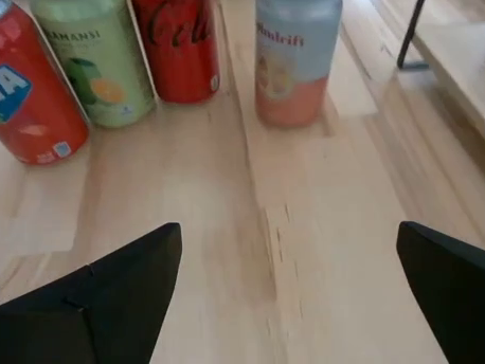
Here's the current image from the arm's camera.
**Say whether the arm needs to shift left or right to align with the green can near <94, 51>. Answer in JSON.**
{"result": "left"}

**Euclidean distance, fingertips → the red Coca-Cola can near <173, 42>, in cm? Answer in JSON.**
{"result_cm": 22.7}

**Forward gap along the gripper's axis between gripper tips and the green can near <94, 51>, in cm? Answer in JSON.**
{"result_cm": 17.4}

